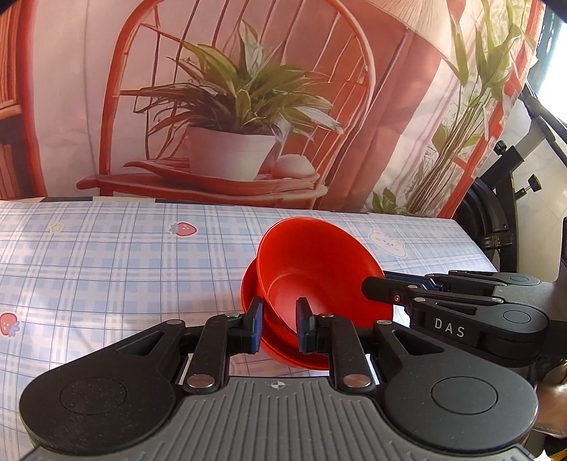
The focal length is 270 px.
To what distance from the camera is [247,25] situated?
259mm

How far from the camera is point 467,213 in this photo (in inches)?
29.82

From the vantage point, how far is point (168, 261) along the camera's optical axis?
0.841 feet

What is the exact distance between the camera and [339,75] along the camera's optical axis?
1.141ft

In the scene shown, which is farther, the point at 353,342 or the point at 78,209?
the point at 78,209

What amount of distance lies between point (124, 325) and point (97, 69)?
322 millimetres

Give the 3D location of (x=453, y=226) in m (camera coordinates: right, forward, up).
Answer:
(0.414, 0.529, 0.031)

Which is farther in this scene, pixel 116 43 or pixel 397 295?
pixel 116 43

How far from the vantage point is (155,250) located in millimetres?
261

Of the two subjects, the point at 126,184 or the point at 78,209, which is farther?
the point at 126,184

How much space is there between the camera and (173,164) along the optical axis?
1.265ft

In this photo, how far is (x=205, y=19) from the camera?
9.37 inches

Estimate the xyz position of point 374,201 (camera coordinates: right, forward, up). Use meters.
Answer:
(0.229, 0.600, 0.090)

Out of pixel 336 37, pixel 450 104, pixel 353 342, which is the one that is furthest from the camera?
pixel 450 104

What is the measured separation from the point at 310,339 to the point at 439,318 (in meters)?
0.081

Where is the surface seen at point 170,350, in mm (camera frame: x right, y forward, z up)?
(-34, 74, -35)

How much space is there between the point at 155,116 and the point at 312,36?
250 millimetres

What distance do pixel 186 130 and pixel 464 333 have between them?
39.7 centimetres

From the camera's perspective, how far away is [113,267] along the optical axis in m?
0.228

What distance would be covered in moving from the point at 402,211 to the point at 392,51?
427mm

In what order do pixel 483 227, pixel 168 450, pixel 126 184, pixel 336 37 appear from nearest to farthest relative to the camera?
1. pixel 168 450
2. pixel 336 37
3. pixel 126 184
4. pixel 483 227

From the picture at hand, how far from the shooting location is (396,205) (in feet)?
2.071

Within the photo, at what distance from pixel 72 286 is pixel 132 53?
0.288m
